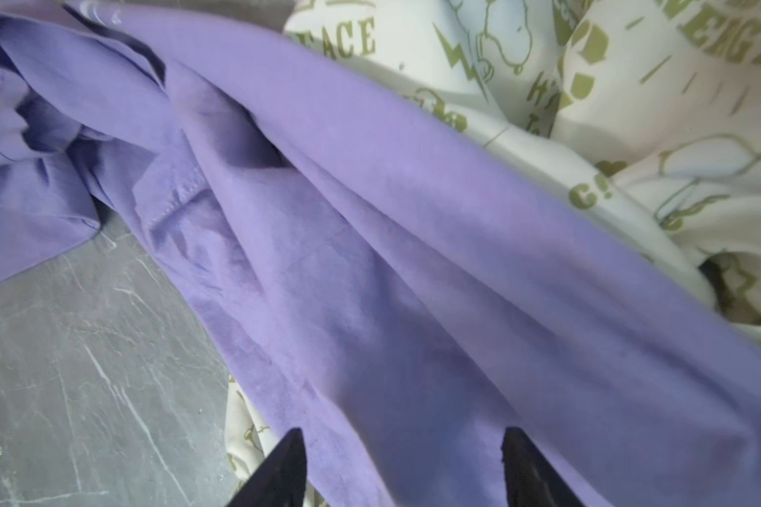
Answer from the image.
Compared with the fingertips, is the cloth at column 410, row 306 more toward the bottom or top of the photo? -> top
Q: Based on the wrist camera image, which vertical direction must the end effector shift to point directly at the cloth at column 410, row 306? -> up
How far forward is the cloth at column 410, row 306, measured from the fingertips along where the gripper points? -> 40 mm
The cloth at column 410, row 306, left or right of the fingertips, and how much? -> right: 4 mm
